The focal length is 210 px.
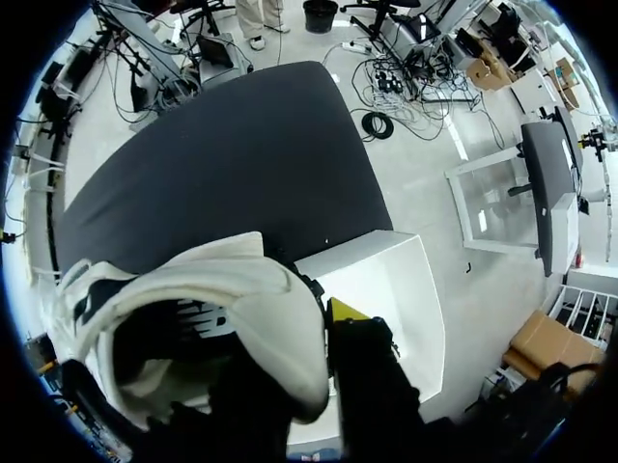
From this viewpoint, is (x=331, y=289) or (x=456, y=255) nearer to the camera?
(x=331, y=289)

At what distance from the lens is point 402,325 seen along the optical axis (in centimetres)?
34.2

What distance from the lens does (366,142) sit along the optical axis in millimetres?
1122

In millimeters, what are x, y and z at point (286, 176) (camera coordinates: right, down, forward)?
(-46, -86, 335)

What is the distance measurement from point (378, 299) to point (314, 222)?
0.596ft

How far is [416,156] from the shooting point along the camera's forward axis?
113.9 centimetres

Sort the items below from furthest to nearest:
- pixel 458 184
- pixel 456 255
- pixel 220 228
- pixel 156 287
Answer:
pixel 456 255 > pixel 458 184 > pixel 220 228 > pixel 156 287

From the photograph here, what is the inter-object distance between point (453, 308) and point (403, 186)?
3.285 feet

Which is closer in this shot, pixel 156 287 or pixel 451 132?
pixel 156 287

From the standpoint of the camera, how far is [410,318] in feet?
0.98

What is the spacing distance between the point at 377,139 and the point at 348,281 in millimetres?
1060

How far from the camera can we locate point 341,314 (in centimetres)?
9.5

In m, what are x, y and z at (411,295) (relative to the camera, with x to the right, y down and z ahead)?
(0.149, 0.104, 0.271)

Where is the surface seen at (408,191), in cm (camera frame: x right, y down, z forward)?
(58.5, -21.8, 114.1)

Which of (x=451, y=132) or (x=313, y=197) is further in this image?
(x=451, y=132)

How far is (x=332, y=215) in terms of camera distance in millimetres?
339

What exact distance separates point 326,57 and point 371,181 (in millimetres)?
1370

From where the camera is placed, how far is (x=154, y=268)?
0.32 metres

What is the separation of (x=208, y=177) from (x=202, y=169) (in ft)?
0.07

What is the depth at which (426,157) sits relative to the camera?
3.749 ft

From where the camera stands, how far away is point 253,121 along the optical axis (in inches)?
13.00

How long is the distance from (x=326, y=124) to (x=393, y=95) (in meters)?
1.18

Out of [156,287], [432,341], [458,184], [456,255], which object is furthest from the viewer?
[456,255]
